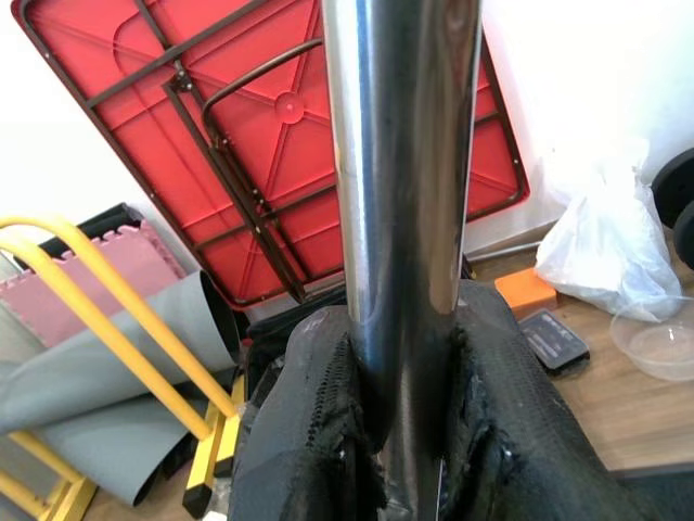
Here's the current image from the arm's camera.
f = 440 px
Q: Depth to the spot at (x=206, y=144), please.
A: About 990 mm.
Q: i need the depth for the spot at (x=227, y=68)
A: About 963 mm.
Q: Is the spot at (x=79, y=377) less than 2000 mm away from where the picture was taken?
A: Yes.
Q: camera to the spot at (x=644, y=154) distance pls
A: About 891 mm.
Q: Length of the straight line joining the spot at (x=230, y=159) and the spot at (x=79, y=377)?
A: About 632 mm.
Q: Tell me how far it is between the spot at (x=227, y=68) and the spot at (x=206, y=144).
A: About 170 mm.
